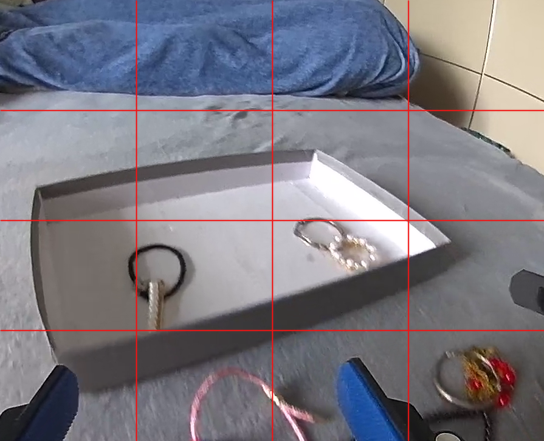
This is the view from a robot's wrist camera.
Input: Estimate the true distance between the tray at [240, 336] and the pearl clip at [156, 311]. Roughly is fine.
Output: 6 cm
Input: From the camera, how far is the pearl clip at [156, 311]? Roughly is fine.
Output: 21 cm
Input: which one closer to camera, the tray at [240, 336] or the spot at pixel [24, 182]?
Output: the tray at [240, 336]
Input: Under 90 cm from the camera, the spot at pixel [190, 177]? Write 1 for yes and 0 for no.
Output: 1
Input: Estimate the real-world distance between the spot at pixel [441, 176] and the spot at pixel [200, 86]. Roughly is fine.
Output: 62 cm
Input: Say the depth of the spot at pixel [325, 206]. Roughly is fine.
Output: 37 cm
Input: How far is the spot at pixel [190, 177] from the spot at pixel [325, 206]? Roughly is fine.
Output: 13 cm
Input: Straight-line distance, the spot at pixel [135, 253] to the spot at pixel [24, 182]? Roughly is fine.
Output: 21 cm
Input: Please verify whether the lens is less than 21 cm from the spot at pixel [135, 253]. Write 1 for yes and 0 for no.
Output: 0
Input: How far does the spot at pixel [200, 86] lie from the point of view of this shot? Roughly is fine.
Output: 89 cm
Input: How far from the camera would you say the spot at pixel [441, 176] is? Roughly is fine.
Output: 55 cm
